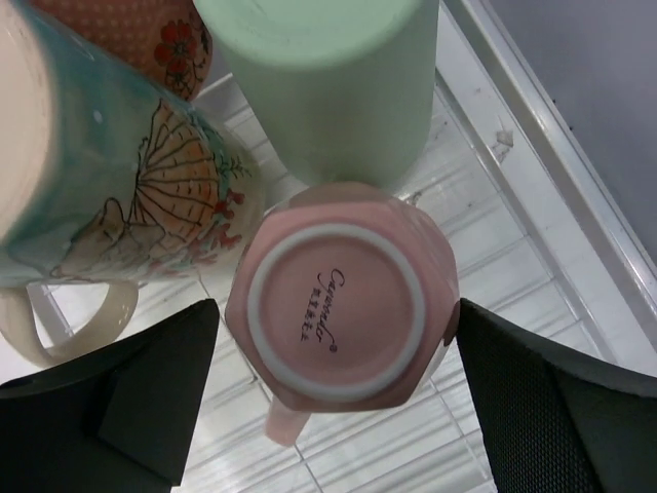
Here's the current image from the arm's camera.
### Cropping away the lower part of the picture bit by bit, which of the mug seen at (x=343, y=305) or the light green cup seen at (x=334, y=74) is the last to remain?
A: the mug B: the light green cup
B

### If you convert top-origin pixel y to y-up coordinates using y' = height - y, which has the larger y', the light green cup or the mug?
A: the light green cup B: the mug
A

